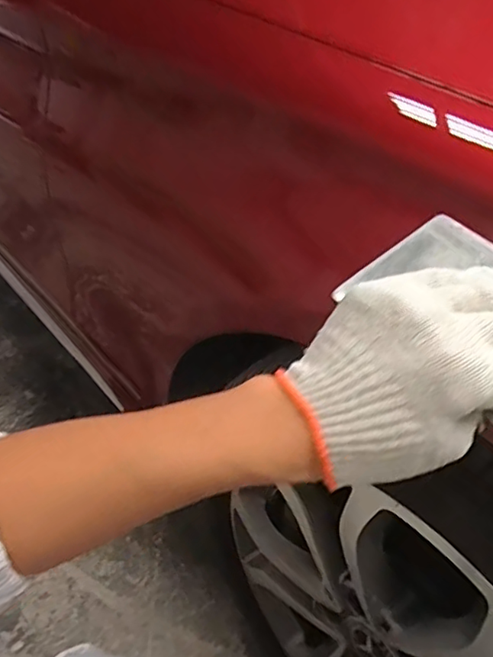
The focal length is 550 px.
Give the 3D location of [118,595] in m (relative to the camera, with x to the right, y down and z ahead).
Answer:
(-0.221, 0.456, 0.925)

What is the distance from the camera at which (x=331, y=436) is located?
27.0 cm

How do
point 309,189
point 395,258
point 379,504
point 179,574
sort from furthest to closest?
1. point 309,189
2. point 179,574
3. point 379,504
4. point 395,258

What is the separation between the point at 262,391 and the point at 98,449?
0.09 meters

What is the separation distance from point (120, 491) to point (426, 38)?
1085 mm

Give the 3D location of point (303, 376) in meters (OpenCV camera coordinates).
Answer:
(0.029, 0.025, 0.291)

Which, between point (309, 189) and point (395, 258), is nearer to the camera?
point (395, 258)

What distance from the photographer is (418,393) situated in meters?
0.25

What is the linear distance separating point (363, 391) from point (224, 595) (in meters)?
0.83

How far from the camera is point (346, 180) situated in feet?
6.12

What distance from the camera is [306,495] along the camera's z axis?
59.2 centimetres

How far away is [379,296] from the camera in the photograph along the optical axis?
0.28 meters

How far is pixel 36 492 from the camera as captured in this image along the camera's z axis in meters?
0.28

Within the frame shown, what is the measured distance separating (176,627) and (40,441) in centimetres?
73.6

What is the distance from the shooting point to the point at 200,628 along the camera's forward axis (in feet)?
2.95

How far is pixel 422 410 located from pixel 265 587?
1.953ft

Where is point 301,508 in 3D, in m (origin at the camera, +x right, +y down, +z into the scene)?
(0.057, 0.196, 0.606)

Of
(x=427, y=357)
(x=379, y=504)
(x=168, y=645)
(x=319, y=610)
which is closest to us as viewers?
(x=427, y=357)

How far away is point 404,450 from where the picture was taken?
0.26 meters

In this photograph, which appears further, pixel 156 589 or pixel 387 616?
pixel 156 589

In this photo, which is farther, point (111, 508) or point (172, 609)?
point (172, 609)

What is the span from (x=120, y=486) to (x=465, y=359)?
6.99 inches

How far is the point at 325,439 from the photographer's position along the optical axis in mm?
271
